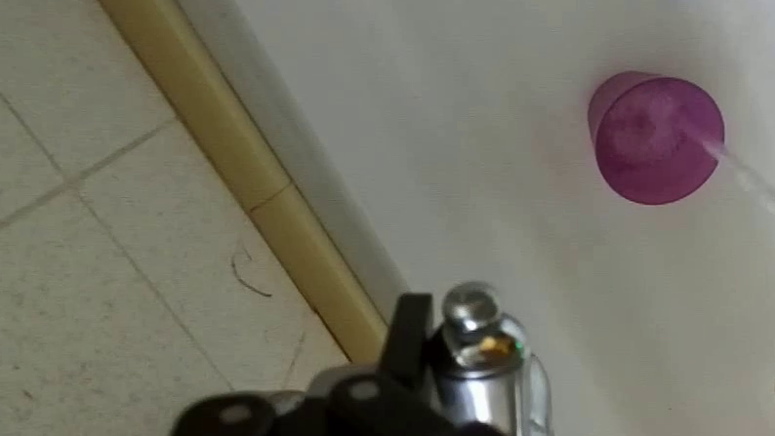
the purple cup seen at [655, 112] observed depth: 41.3 centimeters
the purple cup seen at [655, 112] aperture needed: 7.8 centimeters
